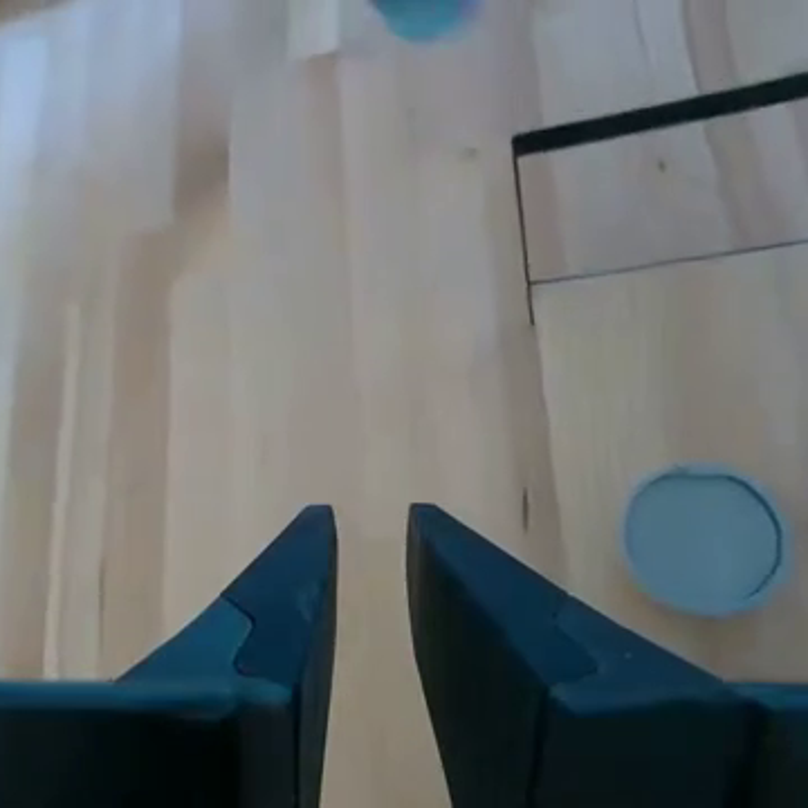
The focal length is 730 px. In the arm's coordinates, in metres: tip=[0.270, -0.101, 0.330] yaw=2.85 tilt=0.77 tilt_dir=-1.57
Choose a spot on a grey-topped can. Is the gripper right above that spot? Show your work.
Grey-topped can: at (705, 539)
Going straight down, the gripper lands at: (483, 656)
Gap right in the picture ≈ 0.102 m
Gap up in the picture ≈ 0.040 m
Picture right, in the arm's axes = (cos(yaw), sin(yaw)) = (cos(2.85), sin(2.85)) = (-0.958, 0.287)
Picture up, in the arm's axes = (-sin(yaw), cos(yaw)) = (-0.287, -0.958)
Move = gap right * picture right + gap up * picture up = 0.102 * (-0.958, 0.287) + 0.040 * (-0.287, -0.958) = (-0.109, -0.009) m
Goal = tip + move = (0.270, -0.101) + (-0.109, -0.009) = (0.161, -0.110) m
Length of the move = sqrt((-0.109)^2 + (-0.009)^2) = 0.109 m
Lined up (within 0.02 m)? 0.109 >= 0.02, so no
